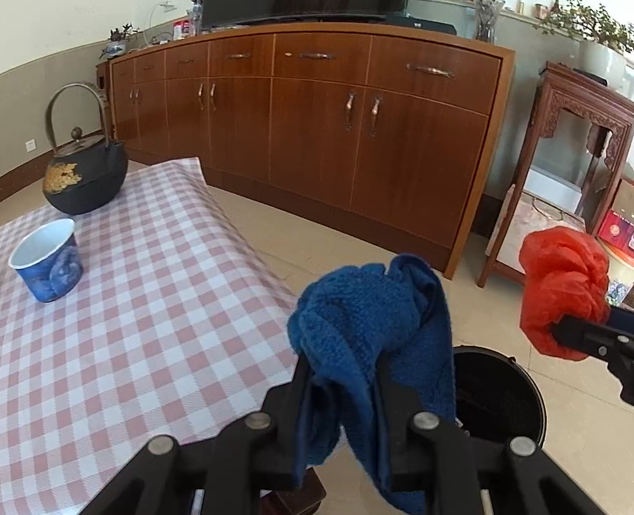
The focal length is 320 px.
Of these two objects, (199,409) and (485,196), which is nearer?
(199,409)

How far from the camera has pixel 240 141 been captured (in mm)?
1277

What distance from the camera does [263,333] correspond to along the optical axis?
22.7cm

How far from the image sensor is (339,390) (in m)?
0.092

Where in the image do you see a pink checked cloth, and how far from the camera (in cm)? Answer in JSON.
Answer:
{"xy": [130, 320], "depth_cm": 23.0}

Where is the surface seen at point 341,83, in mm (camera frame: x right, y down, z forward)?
(69, -561, 921)

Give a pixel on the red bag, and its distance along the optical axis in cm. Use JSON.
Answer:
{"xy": [562, 278], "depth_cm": 13.7}

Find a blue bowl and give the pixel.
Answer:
(48, 262)

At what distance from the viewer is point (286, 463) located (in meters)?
0.062

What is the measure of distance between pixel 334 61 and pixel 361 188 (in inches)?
17.58

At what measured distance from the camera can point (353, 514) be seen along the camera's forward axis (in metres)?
0.448

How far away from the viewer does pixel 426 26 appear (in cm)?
75.4

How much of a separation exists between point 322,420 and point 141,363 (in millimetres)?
166

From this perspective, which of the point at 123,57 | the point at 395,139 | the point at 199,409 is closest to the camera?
the point at 199,409

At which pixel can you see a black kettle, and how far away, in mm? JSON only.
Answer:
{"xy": [85, 173], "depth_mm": 337}

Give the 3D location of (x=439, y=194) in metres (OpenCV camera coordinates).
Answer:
(0.374, -0.198, 0.922)

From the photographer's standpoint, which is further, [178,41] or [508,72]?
[178,41]

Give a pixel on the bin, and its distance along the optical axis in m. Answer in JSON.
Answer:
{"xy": [499, 404], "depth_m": 0.480}

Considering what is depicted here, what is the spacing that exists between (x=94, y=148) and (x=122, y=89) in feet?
6.127

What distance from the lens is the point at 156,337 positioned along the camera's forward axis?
0.218 m

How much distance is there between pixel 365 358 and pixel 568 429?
2.869 ft

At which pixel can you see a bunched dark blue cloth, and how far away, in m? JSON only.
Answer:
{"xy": [371, 320], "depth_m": 0.108}

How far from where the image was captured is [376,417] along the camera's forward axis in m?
0.083
